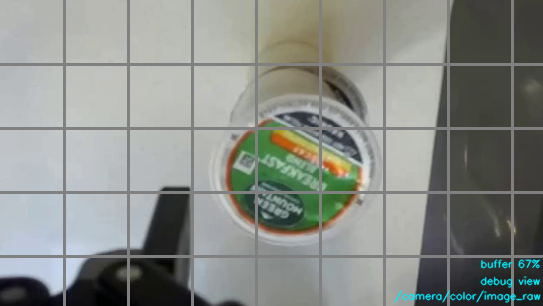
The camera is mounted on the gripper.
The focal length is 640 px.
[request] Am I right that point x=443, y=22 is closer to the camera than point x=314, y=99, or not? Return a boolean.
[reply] False
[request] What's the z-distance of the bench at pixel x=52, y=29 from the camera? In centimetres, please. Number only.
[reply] 26.0
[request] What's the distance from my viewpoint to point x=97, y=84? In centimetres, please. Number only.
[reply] 27.0
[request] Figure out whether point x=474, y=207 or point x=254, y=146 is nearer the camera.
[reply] point x=254, y=146
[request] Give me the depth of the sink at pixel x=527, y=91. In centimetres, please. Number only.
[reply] 28.2
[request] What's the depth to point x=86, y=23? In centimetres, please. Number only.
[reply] 25.9
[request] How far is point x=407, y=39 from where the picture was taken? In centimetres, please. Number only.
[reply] 26.7
